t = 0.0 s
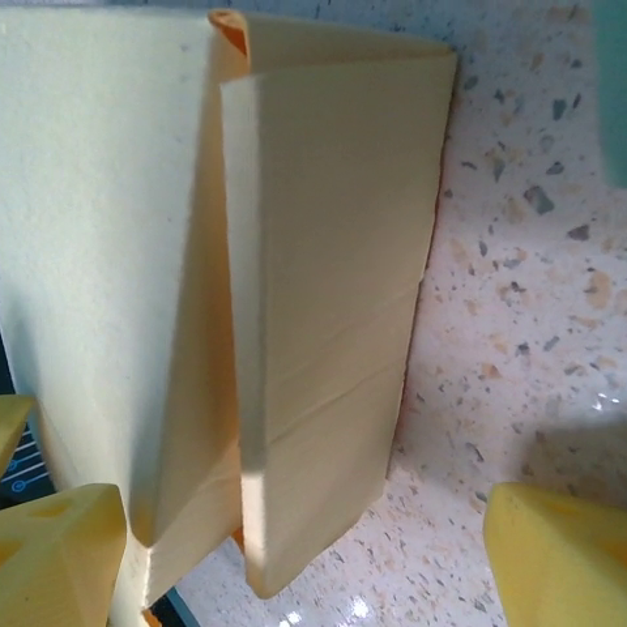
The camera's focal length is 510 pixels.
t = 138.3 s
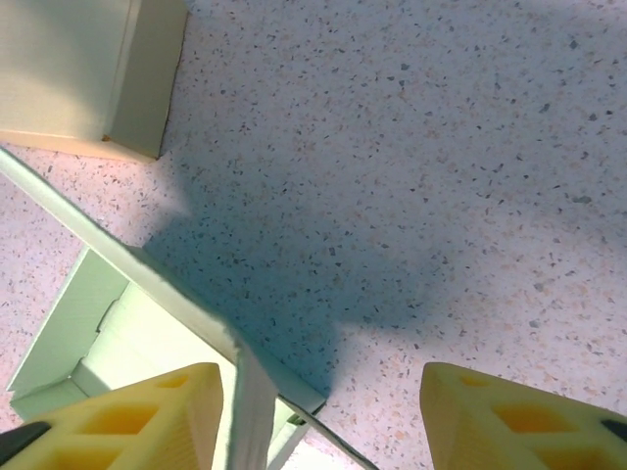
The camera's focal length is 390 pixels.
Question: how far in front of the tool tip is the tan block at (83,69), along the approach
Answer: 6.7 in

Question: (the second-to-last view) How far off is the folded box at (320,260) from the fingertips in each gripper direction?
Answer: 0.1 in right / 1.9 in up / 0.0 in forward

